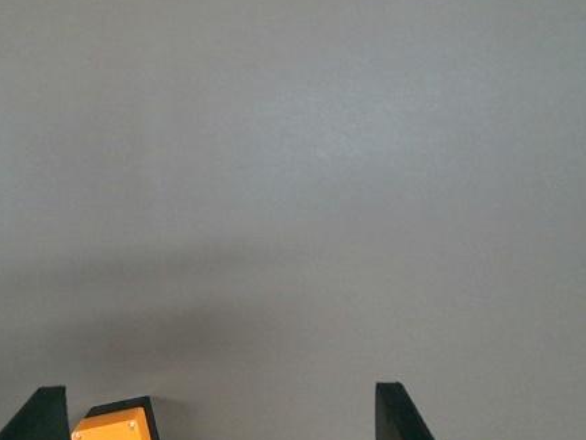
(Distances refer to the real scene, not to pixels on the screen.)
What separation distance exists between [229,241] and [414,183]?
8.62 inches

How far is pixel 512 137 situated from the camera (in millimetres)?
600

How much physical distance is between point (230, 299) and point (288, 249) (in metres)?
0.088

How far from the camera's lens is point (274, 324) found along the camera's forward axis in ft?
1.984

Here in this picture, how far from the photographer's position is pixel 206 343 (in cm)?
60.3

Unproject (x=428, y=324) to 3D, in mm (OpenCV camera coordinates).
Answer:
(153, 118, 613)

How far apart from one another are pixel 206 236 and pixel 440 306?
0.913 ft

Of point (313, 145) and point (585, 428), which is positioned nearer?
point (313, 145)

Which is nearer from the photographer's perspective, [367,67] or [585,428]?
[367,67]

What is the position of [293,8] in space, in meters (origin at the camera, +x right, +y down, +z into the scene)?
(0.000, -0.235, 0.575)

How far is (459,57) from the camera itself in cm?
58.9

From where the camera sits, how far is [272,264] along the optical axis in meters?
0.599

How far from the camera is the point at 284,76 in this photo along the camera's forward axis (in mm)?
581

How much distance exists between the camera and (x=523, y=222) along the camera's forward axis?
0.609m

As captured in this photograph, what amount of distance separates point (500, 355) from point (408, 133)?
27.5 centimetres

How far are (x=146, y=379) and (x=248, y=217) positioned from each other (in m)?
0.223

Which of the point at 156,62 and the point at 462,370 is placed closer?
the point at 156,62

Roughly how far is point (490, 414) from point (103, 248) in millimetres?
485

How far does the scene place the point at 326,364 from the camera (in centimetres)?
61.2

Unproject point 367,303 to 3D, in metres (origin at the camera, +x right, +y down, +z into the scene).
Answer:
(0.084, 0.095, 0.608)

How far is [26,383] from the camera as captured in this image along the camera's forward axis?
59.7 cm
